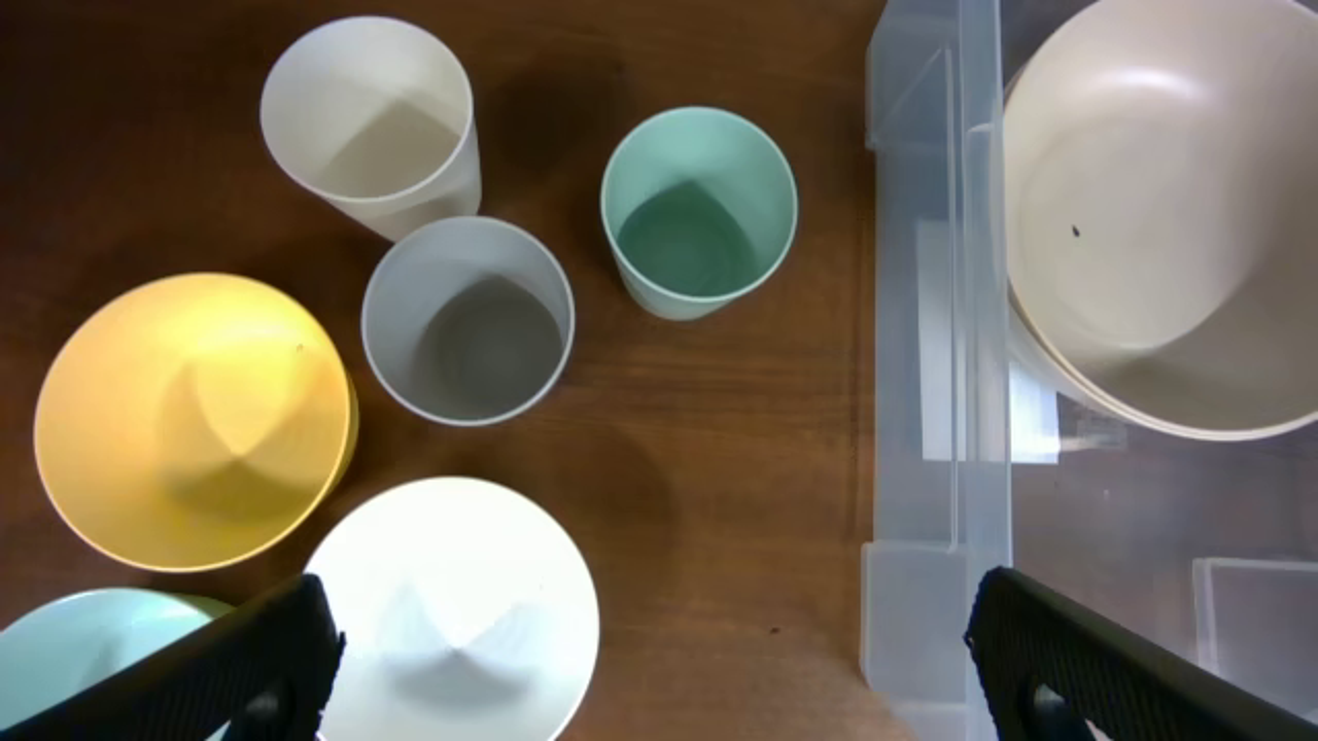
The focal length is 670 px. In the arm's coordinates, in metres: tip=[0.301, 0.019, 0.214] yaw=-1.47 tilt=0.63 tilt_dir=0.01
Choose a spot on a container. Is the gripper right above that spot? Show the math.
Container: at (1133, 501)
Going straight down, the gripper lands at: (626, 525)
Error right in the picture ~ 0.259 m
Error up in the picture ~ 0.012 m
Picture right, in the arm's axes = (cos(yaw), sin(yaw)) = (cos(-1.47), sin(-1.47)) = (0.101, -0.995)
Picture up, in the arm's axes = (-sin(yaw), cos(yaw)) = (0.995, 0.101)
Move = error right * picture right + error up * picture up = 0.259 * (0.101, -0.995) + 0.012 * (0.995, 0.101) = (0.038, -0.256) m
Target = tip + move = (0.301, 0.019) + (0.038, -0.256) = (0.339, -0.237) m
Distance to move = sqrt(0.038**2 + (-0.256)**2) = 0.259 m
Lined up (within 0.02 m)? 0.259 >= 0.02, so no
